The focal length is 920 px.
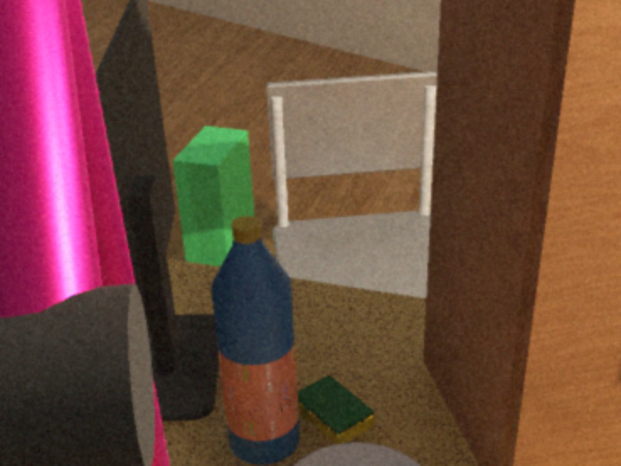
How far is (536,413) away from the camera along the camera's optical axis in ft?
3.12

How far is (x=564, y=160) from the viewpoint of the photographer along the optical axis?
794mm

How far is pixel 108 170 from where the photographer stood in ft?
1.67

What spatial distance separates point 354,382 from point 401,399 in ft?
0.23

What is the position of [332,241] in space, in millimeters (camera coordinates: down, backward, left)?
(22, -2358, -56)

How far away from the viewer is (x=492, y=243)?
36.83 inches

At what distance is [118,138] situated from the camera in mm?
1051

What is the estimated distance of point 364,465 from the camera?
106.6 centimetres

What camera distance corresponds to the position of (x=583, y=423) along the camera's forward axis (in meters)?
0.97

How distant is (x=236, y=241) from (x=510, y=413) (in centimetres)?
34.2

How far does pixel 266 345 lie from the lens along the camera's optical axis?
3.265 feet

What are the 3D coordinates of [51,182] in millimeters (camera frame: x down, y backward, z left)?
(-18, -326, 91)

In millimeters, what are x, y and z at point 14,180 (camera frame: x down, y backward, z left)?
(-18, -320, 102)

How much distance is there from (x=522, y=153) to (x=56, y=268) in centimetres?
59.4

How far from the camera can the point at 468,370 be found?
1062mm
